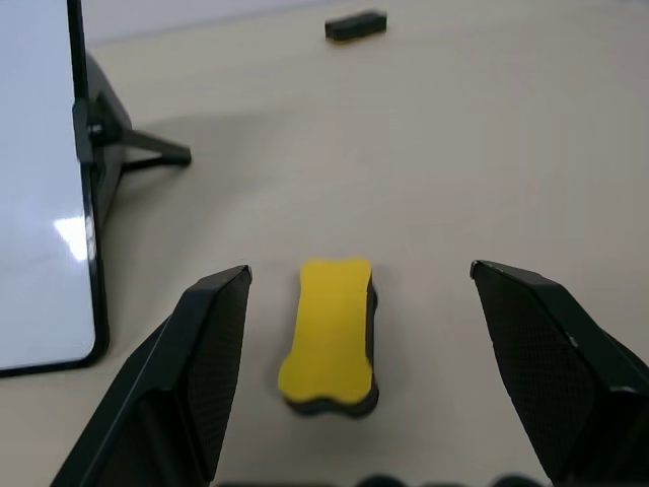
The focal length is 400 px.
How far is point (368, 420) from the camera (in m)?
0.158
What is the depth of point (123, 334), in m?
0.199
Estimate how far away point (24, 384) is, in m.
0.188
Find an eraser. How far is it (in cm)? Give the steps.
Pixel: (331, 335)
Edges: (325, 259), (329, 411)
Size in the image = √((329 − 325)² + (411 − 259)²) = 152 px
True size ≈ 6.8 cm
Distance from the camera = focal length × true size / size in the image = 400 × 6.8 / 152 = 17.9 cm
